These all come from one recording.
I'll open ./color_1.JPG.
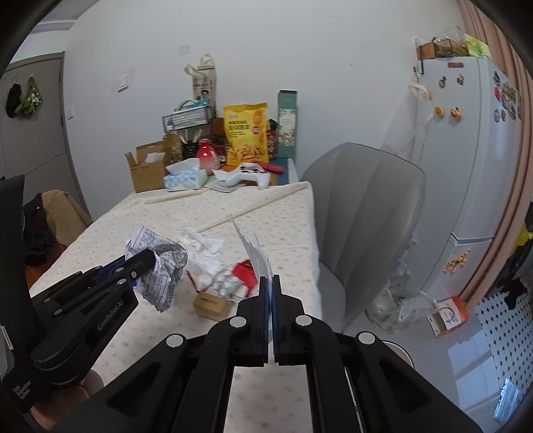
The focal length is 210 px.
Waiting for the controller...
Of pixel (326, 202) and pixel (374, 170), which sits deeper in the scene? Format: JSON {"estimate": "pixel (326, 202)"}
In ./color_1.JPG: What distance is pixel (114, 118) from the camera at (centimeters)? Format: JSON {"estimate_cm": 97.5}
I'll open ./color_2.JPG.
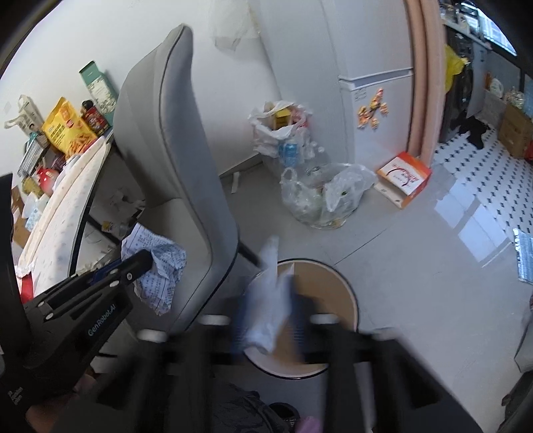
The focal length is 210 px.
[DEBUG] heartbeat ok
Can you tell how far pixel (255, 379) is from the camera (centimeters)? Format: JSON {"estimate_cm": 63.2}
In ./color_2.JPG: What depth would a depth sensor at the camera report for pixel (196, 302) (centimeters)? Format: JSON {"estimate_cm": 43.3}
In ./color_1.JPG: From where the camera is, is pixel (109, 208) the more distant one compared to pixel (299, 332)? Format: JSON {"estimate": true}
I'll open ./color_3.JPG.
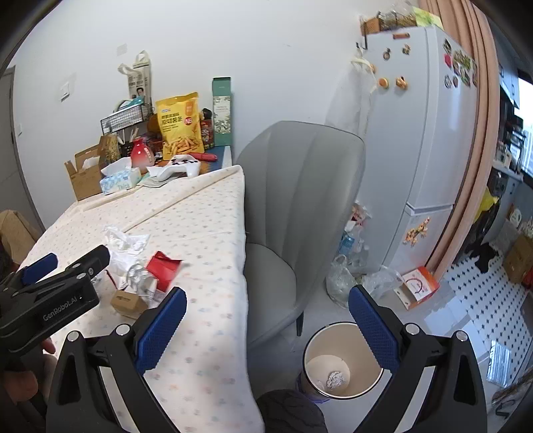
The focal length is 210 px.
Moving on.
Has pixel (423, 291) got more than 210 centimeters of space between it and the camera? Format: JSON {"estimate": false}
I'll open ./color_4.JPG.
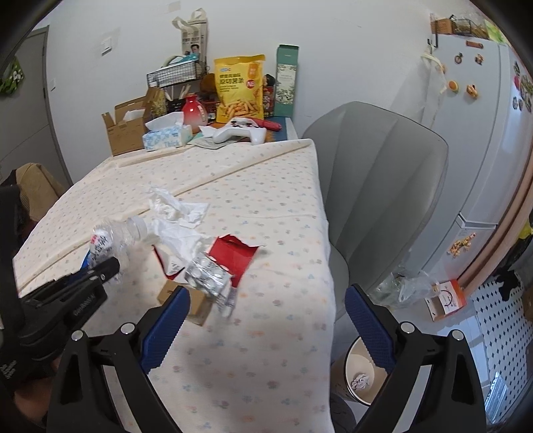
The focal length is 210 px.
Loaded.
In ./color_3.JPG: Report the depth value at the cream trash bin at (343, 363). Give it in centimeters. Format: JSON {"estimate_cm": 61.0}
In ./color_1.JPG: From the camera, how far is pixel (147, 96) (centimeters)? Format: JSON {"estimate_cm": 90.4}
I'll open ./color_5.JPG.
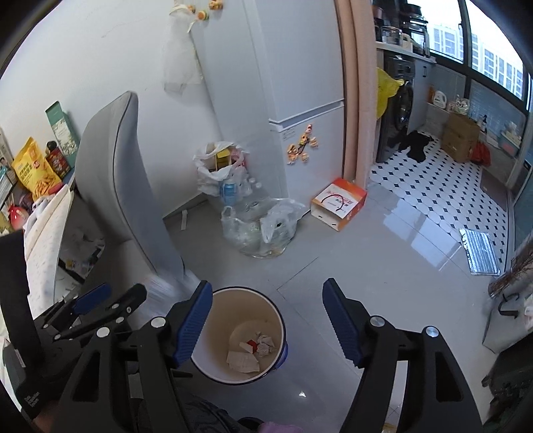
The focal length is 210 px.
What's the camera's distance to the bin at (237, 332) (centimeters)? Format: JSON {"estimate_cm": 62.8}
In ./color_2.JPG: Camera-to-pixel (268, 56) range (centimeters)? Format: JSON {"estimate_cm": 75.3}
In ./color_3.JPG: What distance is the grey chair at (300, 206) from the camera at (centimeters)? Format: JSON {"estimate_cm": 62.1}
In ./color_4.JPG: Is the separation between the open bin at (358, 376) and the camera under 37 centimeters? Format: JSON {"estimate": false}
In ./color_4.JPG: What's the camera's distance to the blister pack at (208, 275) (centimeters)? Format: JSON {"estimate_cm": 20.1}
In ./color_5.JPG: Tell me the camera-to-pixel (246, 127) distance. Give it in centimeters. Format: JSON {"estimate_cm": 86.7}
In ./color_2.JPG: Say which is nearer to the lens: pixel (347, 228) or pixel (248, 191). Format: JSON {"estimate": "pixel (347, 228)"}
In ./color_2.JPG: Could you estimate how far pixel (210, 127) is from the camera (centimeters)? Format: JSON {"estimate_cm": 101.1}
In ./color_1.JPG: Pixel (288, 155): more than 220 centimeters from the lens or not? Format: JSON {"estimate": false}
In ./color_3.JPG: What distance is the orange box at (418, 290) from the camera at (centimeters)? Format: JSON {"estimate_cm": 93.2}
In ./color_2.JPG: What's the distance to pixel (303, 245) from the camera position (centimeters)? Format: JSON {"estimate_cm": 89.6}
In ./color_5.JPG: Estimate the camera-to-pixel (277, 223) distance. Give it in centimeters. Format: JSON {"estimate_cm": 86.8}
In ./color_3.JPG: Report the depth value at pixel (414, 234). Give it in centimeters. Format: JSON {"estimate_cm": 84.6}
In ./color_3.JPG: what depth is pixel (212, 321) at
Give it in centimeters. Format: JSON {"estimate_cm": 23.8}
